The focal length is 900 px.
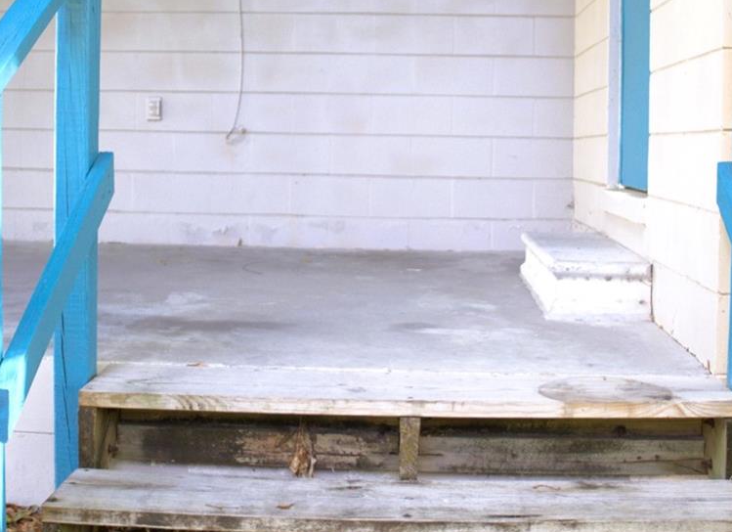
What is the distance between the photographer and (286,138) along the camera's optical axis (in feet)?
14.0

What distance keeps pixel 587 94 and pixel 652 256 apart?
1351mm

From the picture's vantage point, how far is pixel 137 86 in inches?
170

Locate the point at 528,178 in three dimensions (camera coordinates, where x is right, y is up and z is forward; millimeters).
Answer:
(767, 416, 4199)

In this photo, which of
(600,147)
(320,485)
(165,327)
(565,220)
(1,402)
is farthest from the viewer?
(565,220)

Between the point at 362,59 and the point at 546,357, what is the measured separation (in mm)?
2372

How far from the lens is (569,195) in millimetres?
4199

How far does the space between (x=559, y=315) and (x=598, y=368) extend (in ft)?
1.80

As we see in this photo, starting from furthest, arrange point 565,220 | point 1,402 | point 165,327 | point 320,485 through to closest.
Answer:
point 565,220 → point 165,327 → point 320,485 → point 1,402

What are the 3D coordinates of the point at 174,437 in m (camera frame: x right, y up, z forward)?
(-0.41, -0.36, 2.02)

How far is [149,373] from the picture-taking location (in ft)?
6.78

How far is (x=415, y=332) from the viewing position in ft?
8.15

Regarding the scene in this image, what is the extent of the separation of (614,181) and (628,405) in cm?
160

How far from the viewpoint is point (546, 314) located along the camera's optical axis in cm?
271

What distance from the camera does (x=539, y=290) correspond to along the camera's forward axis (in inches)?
115

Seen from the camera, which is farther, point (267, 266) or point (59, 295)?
point (267, 266)

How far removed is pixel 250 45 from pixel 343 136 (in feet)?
2.05

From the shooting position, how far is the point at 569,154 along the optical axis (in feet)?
13.7

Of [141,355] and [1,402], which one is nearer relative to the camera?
[1,402]

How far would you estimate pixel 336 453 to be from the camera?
1981 mm

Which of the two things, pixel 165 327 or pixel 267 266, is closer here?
pixel 165 327

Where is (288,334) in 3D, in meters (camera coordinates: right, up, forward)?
(-0.20, -0.18, 2.44)

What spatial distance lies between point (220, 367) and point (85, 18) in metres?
0.83
